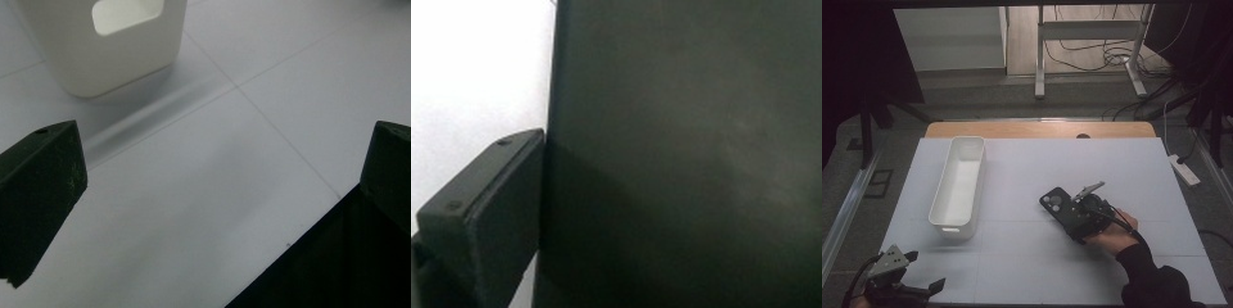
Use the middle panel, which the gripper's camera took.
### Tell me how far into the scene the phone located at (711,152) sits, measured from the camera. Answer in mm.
about 82 mm

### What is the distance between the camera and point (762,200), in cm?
about 8.0 cm

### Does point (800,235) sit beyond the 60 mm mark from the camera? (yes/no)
yes

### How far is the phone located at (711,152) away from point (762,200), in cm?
about 1.4 cm

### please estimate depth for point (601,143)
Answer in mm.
about 87 mm

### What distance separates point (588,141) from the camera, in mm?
about 88 mm

